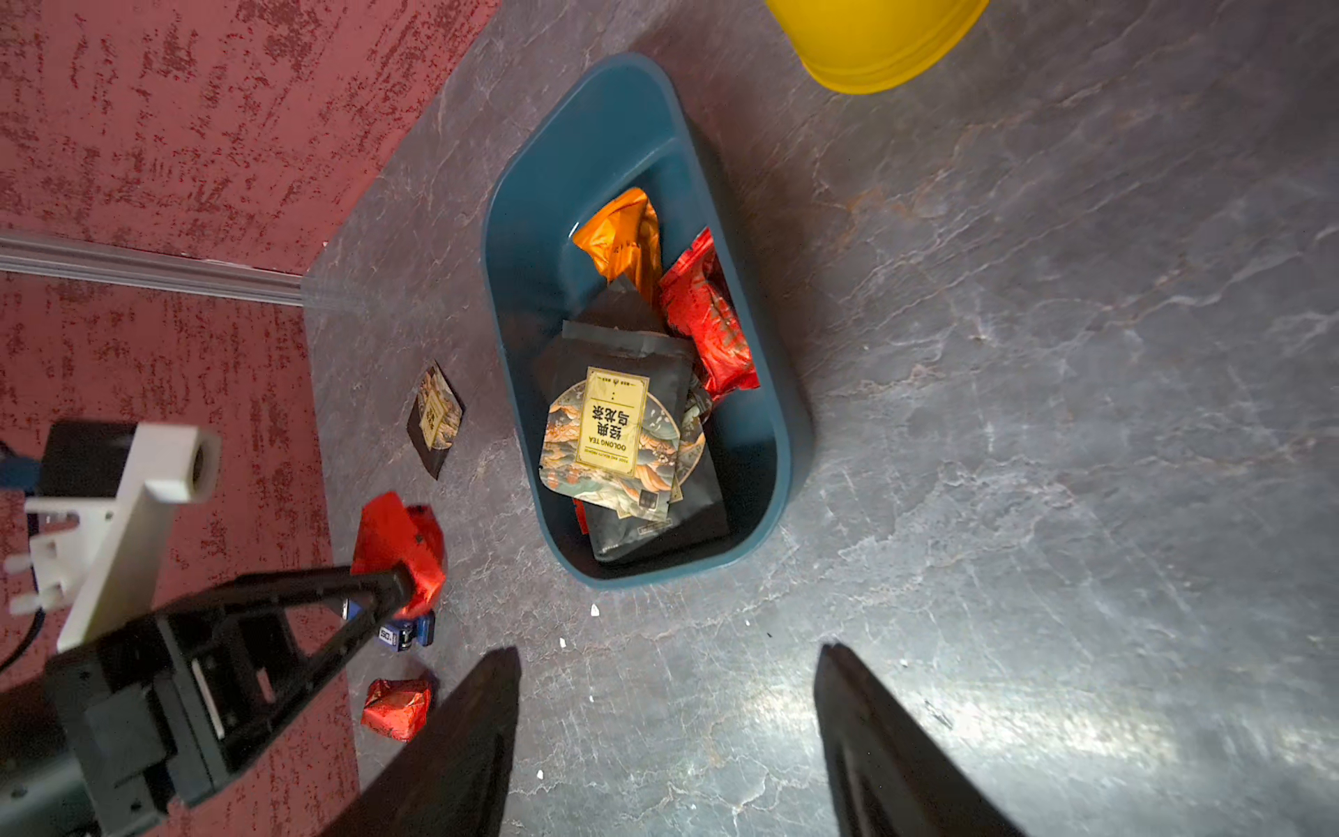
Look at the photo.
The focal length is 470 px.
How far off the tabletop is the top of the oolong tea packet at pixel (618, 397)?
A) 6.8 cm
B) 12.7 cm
A) 6.8 cm
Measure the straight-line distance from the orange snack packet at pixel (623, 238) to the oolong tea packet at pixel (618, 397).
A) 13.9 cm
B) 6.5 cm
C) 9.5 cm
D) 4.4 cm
C) 9.5 cm
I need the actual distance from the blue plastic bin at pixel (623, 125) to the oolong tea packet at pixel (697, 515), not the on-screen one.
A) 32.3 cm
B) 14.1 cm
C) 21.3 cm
C) 21.3 cm
